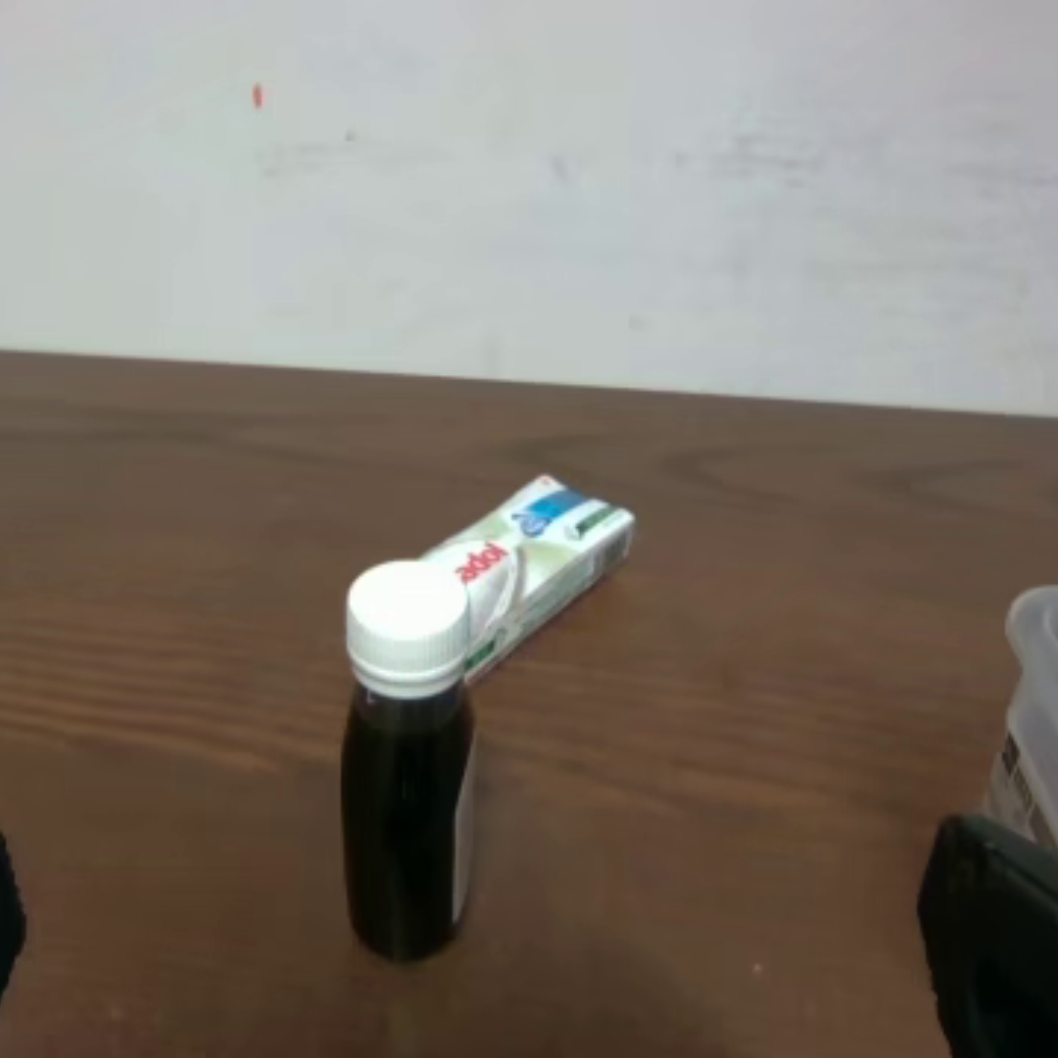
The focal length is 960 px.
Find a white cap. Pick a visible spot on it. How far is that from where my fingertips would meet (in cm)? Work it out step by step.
Where the fingertips would meet: pixel (436, 869), depth ~ 9.5 cm
White cap: pixel (404, 592), depth ~ 23.2 cm
Ahead = object depth - fingertip depth = 23.2 - 9.5 = 13.7 cm
Right of the fingertips ~ -0.9 cm
Down from the fingertips ~ -1.9 cm
Total distance = sqrt(ahead**2 + right**2 + down**2) = sqrt(13.7**2 + (-0.9)**2 + (-1.9)**2) = 13.9 cm
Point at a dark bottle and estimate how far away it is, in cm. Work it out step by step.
Position in the image: (412, 715)
Opposite edges: (342, 759), (471, 762)
Size in the image = sqrt((471 - 342)**2 + (762 - 759)**2) = 129 px
Real size ~ 3.4 cm
Distance = focal length * real size / size in the image = 960 * 3.4 / 129 = 25.3 cm
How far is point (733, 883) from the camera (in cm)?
29.4
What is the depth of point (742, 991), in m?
0.263
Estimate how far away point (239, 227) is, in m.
0.591
